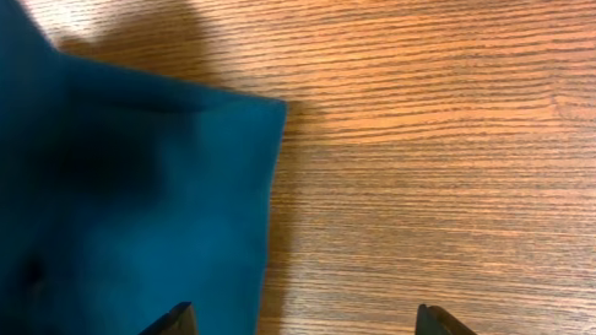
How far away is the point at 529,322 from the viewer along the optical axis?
0.163 metres

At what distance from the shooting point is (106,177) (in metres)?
0.198

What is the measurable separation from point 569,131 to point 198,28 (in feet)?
0.539

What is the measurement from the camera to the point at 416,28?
162 mm

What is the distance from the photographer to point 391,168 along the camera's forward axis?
0.561 ft

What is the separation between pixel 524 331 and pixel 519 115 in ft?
0.301

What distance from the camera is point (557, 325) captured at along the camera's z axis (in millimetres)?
160

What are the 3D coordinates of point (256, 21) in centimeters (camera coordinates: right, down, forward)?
(-1.8, -6.5, 17.8)

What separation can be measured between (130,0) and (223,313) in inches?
6.11

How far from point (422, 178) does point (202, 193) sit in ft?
0.330

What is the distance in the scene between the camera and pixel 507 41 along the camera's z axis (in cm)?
15.4

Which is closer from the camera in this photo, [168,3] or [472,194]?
[472,194]

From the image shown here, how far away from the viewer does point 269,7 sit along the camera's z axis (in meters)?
0.176

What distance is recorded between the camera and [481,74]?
15.8 cm

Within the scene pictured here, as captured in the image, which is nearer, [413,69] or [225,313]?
[413,69]

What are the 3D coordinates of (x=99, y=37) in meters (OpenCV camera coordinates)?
(-0.096, -0.063, 0.198)

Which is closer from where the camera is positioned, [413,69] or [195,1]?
[413,69]

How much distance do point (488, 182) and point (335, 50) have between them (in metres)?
0.085

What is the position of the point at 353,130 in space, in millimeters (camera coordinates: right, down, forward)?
(24, -16, 173)

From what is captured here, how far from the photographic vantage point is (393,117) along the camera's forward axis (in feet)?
0.553

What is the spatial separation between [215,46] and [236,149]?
0.048 meters
